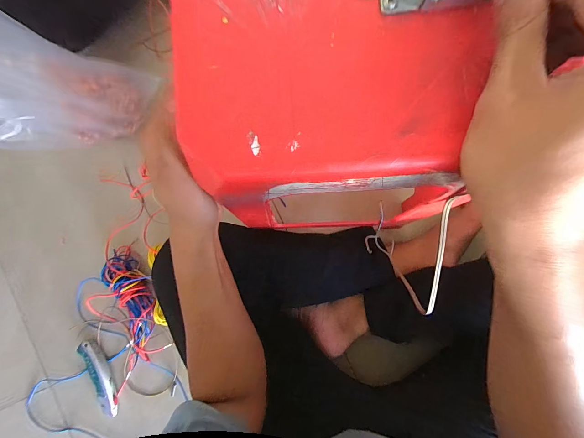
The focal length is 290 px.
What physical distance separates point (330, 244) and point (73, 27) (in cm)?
65.0

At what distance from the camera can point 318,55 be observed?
0.589ft

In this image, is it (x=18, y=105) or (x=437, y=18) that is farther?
(x=18, y=105)

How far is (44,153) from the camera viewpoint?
62.7 cm

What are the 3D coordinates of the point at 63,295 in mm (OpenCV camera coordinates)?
(-541, 181, 691)

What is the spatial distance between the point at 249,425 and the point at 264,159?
326mm

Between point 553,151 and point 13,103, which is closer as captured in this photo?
point 553,151

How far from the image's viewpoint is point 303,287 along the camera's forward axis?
511mm

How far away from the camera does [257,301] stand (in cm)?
47.1

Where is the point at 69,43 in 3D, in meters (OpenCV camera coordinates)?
(-0.428, -0.338, 0.561)

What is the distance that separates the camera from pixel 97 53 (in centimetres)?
63.3

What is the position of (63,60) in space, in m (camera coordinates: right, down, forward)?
(-0.411, -0.285, 0.525)

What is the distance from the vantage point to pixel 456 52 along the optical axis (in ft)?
0.551

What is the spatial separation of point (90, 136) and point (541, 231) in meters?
0.751

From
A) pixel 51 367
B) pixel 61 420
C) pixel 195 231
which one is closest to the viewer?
pixel 195 231

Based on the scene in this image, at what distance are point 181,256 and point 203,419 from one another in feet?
0.579

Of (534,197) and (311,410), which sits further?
(311,410)

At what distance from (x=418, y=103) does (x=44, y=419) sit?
87.5 cm

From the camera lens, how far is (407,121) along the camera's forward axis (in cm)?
17.3

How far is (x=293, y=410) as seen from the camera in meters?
0.481

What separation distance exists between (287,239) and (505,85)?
0.376m

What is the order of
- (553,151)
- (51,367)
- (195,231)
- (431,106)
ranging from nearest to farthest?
1. (553,151)
2. (431,106)
3. (195,231)
4. (51,367)

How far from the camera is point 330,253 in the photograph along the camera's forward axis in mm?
521
